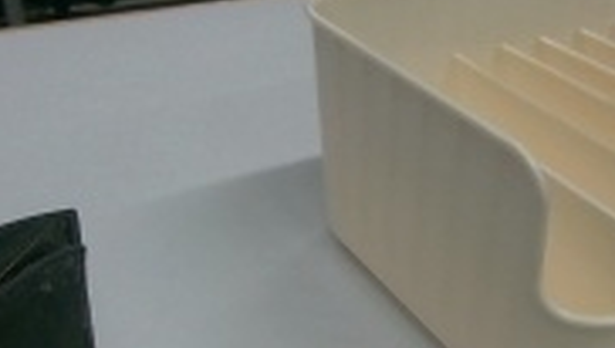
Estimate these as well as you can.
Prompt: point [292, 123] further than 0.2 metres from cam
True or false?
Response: True.

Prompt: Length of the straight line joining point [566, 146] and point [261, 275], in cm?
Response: 11.8 centimetres.

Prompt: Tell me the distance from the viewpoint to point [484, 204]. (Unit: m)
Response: 0.185 metres.

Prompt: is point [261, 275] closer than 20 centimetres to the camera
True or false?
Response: False.

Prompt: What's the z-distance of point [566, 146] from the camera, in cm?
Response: 24.1 centimetres.

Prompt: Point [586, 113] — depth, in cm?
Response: 25.9 centimetres.

